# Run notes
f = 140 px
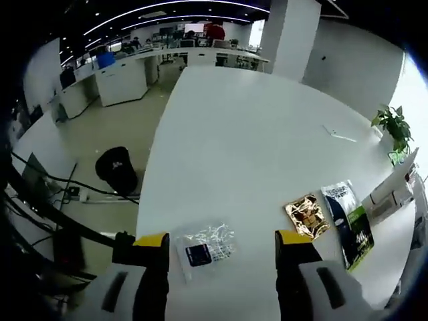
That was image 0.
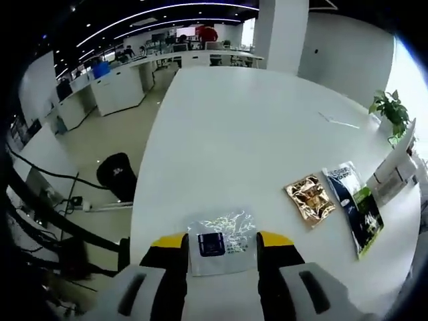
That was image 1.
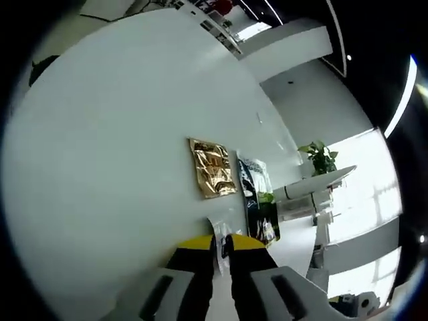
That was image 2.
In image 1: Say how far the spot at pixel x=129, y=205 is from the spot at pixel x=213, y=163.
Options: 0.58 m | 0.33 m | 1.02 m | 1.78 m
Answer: 1.02 m
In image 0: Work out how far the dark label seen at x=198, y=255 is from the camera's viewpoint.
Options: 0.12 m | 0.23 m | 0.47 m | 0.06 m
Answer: 0.12 m
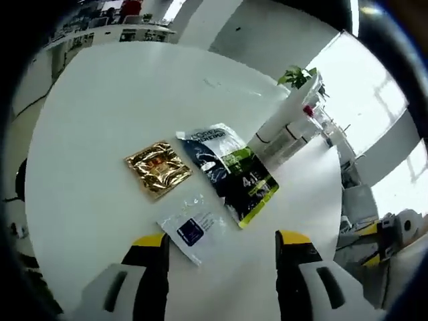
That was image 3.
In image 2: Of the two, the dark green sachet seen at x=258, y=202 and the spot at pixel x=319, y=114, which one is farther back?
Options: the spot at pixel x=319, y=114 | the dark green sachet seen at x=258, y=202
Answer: the spot at pixel x=319, y=114
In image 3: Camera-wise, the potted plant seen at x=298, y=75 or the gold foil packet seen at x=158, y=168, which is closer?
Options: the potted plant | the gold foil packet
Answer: the gold foil packet
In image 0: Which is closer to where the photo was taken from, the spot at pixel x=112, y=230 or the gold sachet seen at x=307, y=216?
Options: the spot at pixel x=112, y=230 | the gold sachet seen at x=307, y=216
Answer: the gold sachet seen at x=307, y=216
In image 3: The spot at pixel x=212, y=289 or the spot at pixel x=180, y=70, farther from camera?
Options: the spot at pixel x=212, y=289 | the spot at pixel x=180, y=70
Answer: the spot at pixel x=180, y=70
